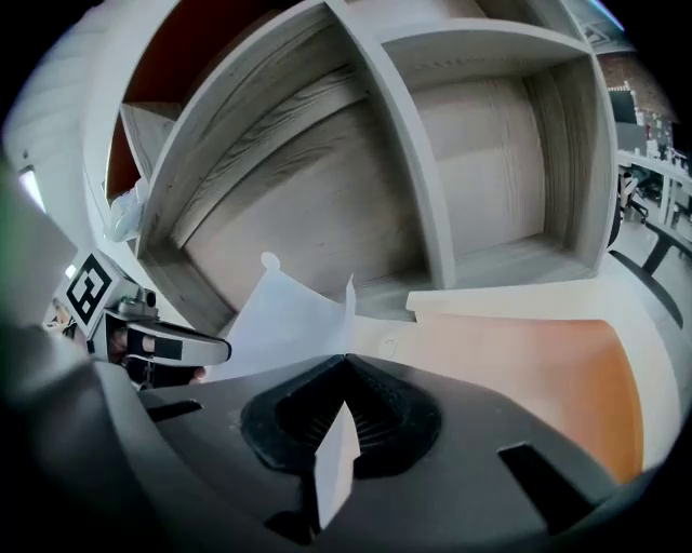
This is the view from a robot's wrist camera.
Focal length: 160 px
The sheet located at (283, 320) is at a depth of 185 mm.
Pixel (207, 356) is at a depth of 120 mm.
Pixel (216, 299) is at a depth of 454 mm.
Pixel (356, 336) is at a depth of 216 mm.
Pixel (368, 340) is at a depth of 203 mm.
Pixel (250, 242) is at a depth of 323 mm.
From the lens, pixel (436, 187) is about 98 mm away.
